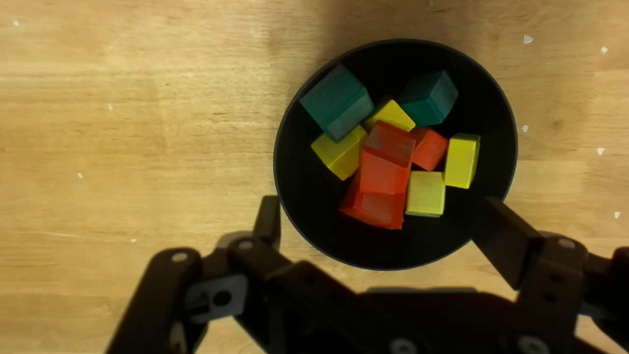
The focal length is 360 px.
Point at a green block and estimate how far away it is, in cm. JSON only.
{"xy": [337, 103], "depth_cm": 24.8}
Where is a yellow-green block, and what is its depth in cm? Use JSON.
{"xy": [426, 186], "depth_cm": 29.0}
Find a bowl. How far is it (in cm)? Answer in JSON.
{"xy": [385, 63], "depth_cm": 27.6}
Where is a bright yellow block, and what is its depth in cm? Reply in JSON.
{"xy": [339, 154], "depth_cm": 28.0}
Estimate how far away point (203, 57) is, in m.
0.294
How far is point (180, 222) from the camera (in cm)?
34.6
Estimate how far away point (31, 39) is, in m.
0.291
